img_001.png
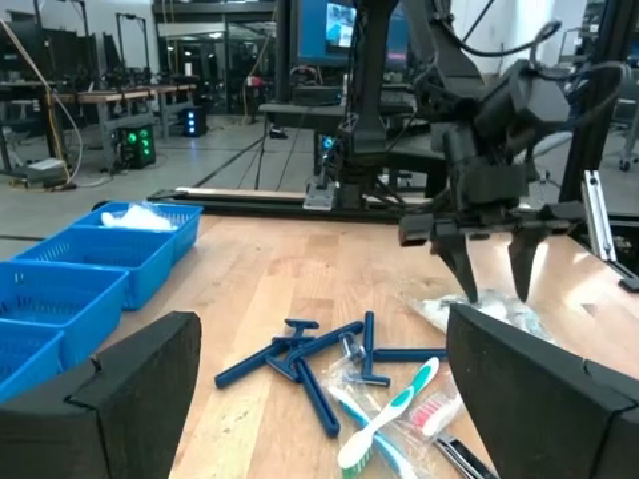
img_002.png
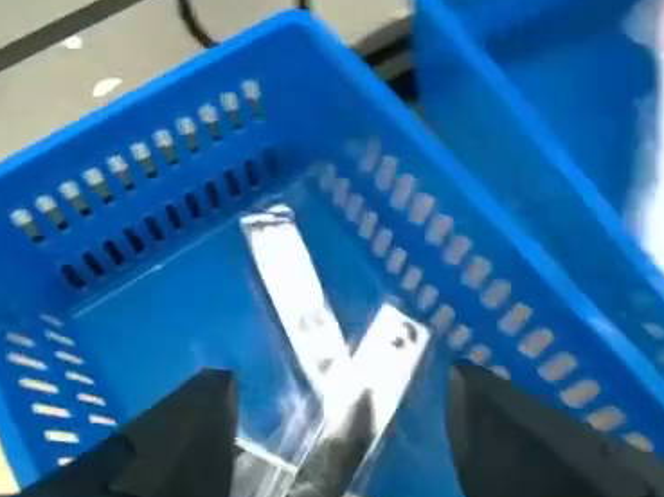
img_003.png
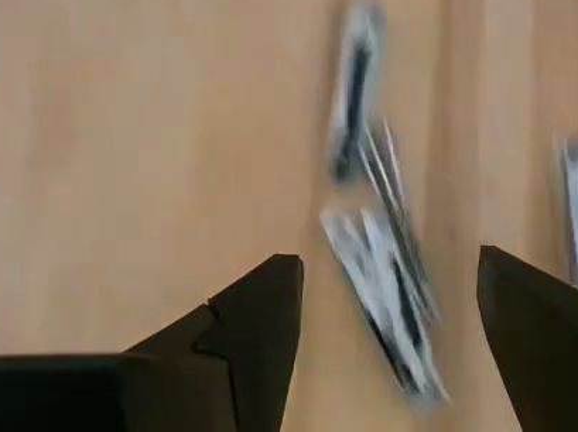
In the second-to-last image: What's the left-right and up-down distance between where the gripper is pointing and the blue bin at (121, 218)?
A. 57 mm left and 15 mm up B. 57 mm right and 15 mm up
A
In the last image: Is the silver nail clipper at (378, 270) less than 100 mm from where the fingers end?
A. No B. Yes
B
